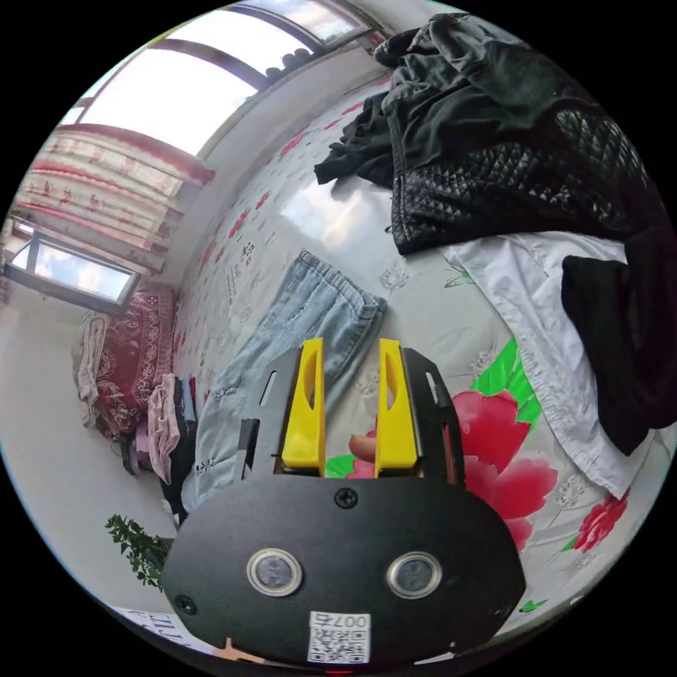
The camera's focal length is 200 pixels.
[request] How far is the spot at [504, 377] from where the picture was taken? Use a full sentence.
[reply] The distance from the camera to the spot at [504, 377] is 150 mm.
[request] Determine the distance from the bed cover at [494, 437] to the spot at [347, 259]. Use a full sentence.
[reply] Taking depth into account, the bed cover at [494, 437] and the spot at [347, 259] are 318 mm apart.
[request] What's the camera-distance offset of the spot at [355, 217] beyond the bed cover at [494, 437]? Use a full sentence.
[reply] The depth gap between the bed cover at [494, 437] and the farther spot at [355, 217] is 184 mm.
[request] Pick the nearer of the spot at [450, 235] and the spot at [400, 464]. Use a full sentence.
[reply] Weighing the spot at [450, 235] against the spot at [400, 464] for camera distance, the nearer is the spot at [400, 464].
[request] Compare the depth of the spot at [347, 259] and the spot at [216, 336]. Which is farther? Use a full sentence.
[reply] Of the spot at [347, 259] and the spot at [216, 336], the more distant from the viewpoint is the spot at [216, 336].
